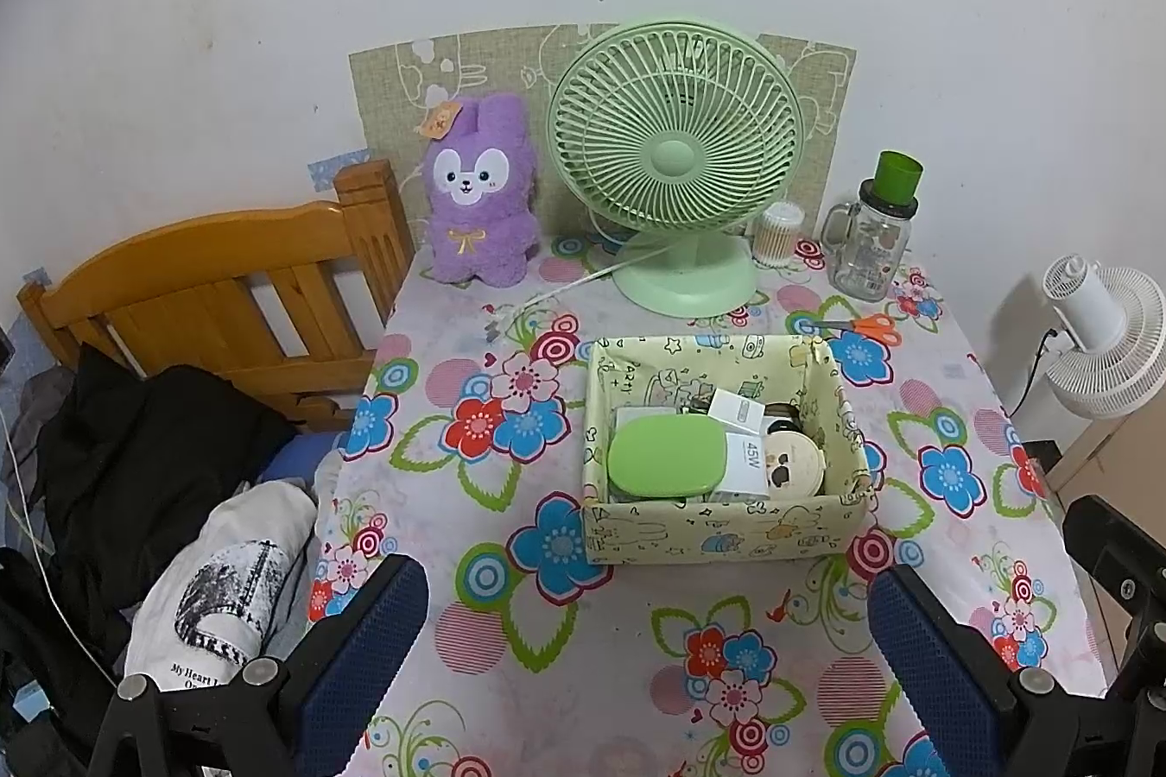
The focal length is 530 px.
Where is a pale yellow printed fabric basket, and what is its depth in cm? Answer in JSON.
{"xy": [766, 368], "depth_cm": 44.0}
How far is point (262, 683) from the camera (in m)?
0.059
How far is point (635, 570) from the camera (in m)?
0.398
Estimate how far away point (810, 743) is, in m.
0.313
